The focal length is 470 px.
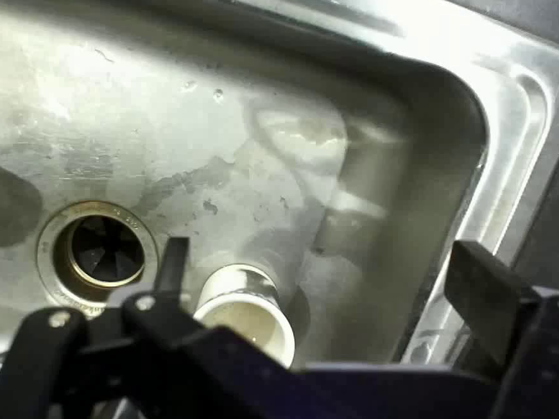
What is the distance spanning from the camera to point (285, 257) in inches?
17.04

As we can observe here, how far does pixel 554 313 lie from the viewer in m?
0.118

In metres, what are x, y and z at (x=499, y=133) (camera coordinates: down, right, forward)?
(-0.045, 0.128, 0.290)

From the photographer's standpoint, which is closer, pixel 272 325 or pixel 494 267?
pixel 494 267

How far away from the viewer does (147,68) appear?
1.252 ft

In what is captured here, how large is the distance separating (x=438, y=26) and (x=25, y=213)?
35.8 centimetres

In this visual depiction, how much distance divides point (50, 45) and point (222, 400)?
37.7cm

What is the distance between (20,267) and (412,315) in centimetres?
33.9

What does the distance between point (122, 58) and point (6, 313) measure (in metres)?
0.261

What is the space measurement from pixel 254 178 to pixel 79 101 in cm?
16.3

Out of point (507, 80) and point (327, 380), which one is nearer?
point (327, 380)

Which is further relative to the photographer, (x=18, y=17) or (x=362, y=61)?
(x=18, y=17)

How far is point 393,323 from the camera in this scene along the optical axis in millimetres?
337

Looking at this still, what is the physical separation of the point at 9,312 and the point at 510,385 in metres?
0.453

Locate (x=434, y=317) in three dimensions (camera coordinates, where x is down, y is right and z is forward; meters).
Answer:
(0.069, 0.098, 0.313)

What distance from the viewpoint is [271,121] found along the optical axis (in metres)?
0.402

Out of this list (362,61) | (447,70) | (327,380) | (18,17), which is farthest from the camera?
(18,17)

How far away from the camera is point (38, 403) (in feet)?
0.255

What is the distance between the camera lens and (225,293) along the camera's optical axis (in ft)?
1.167

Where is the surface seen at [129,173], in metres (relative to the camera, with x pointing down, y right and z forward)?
(-0.032, -0.131, 0.403)

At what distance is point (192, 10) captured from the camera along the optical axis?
330 millimetres

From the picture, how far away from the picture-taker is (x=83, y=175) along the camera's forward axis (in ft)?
1.310

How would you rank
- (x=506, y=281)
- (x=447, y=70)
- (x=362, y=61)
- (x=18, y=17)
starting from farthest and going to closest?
(x=18, y=17)
(x=362, y=61)
(x=447, y=70)
(x=506, y=281)
